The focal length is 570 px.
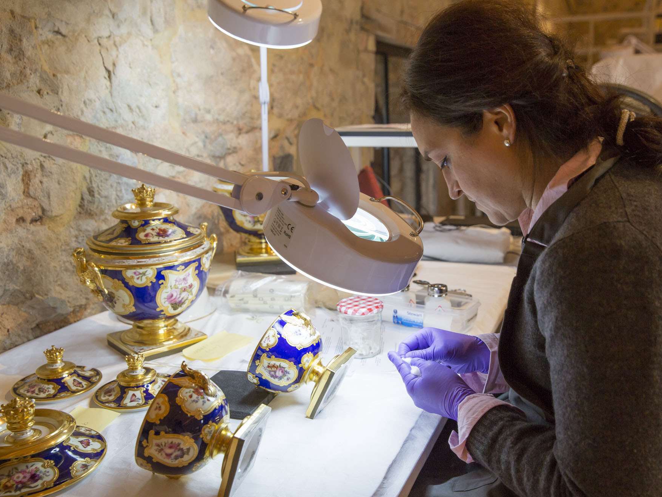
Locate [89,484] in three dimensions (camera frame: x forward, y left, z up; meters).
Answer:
(0.80, 0.34, -0.33)

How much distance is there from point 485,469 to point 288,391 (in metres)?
0.37

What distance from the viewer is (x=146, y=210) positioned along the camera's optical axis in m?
1.22

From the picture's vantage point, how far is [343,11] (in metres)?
2.78

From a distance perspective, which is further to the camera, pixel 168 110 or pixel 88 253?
pixel 168 110

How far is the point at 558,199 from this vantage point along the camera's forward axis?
2.55 ft

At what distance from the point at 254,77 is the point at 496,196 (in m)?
1.39

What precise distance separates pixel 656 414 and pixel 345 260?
1.26 ft

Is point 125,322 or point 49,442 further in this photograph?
point 125,322

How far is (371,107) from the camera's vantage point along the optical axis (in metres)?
3.30

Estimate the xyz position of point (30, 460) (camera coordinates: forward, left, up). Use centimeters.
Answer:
(76, 40, -28)

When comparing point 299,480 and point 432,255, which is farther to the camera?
point 432,255

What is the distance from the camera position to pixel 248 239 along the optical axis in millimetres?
1868

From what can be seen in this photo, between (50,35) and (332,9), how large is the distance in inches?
63.6

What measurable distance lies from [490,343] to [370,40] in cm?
239

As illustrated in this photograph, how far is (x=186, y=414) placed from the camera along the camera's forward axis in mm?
771

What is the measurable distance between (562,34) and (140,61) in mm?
1127

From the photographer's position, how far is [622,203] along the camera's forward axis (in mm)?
711

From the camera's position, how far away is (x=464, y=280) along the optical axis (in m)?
1.76

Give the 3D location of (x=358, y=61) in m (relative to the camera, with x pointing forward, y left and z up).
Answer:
(3.05, -0.15, 1.00)

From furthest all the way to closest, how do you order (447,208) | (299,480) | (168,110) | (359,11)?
(447,208), (359,11), (168,110), (299,480)

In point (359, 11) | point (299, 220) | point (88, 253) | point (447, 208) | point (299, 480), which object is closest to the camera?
point (299, 220)

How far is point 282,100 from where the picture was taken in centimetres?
234
